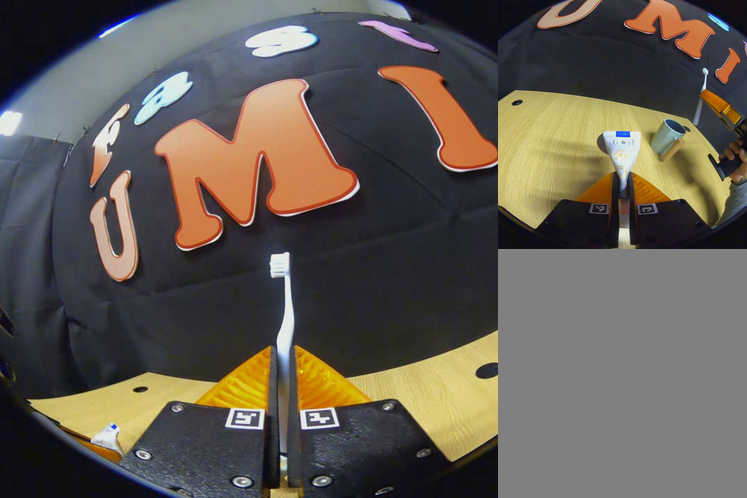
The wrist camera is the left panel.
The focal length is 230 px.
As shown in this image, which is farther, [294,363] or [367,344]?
[367,344]

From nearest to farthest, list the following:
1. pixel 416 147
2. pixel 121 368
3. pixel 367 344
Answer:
pixel 416 147 < pixel 367 344 < pixel 121 368

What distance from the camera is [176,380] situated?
57.6 cm

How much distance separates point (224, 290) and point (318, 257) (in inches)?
8.08

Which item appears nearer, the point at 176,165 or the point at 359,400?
the point at 359,400

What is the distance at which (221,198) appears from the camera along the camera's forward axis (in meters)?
0.403

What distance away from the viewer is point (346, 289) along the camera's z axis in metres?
0.338

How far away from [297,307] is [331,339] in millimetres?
101

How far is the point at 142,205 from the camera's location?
0.505 m

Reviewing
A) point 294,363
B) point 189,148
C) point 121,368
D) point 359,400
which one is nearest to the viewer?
point 359,400

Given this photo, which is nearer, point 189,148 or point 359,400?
point 359,400

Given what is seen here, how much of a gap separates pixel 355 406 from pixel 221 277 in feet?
1.286

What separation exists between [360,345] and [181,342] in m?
0.446

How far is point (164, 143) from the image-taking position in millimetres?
453

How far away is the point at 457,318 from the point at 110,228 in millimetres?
904

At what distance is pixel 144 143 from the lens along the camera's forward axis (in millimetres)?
495

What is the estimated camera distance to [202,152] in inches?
15.98

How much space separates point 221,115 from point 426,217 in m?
0.444

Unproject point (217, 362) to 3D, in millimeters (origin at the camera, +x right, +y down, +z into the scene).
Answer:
(-92, 326, 494)

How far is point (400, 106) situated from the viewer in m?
0.240

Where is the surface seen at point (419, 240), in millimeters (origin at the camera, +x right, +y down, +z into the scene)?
(268, -18, 273)

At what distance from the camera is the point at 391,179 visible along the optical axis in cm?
27.8

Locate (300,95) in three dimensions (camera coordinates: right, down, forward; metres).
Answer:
(0.080, -0.321, 0.304)
